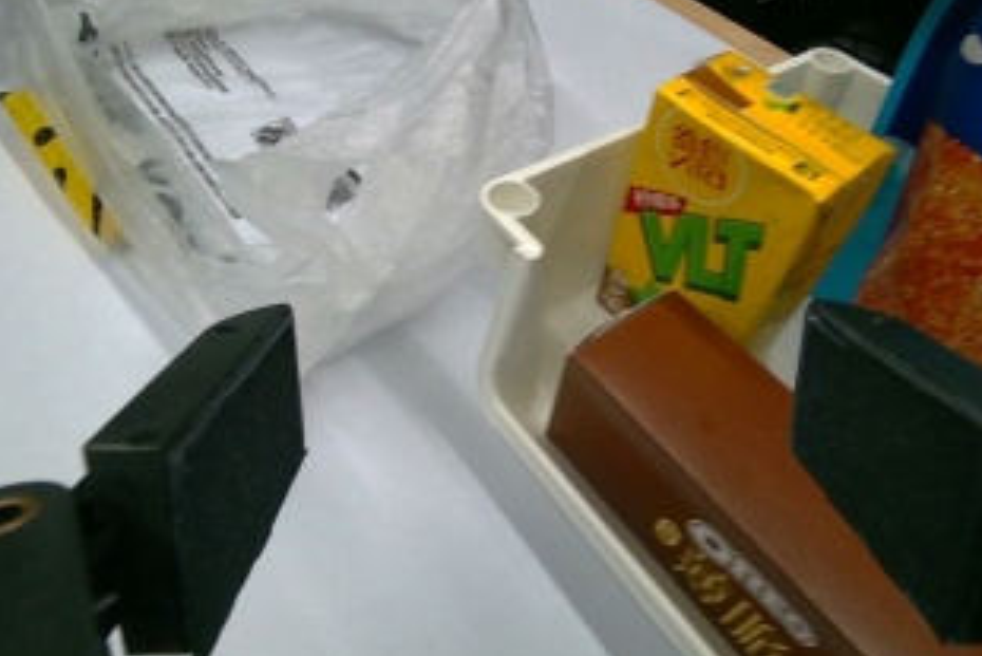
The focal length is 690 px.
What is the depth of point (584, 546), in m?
0.229
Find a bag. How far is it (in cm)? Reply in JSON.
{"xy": [280, 64], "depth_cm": 39.9}
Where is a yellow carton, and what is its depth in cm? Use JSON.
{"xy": [758, 172], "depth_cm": 20.2}
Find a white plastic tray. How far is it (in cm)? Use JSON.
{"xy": [549, 204], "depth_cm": 24.0}
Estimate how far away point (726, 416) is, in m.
0.200
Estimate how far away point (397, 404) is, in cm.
26.0
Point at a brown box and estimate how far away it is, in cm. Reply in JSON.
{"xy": [669, 413], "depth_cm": 19.9}
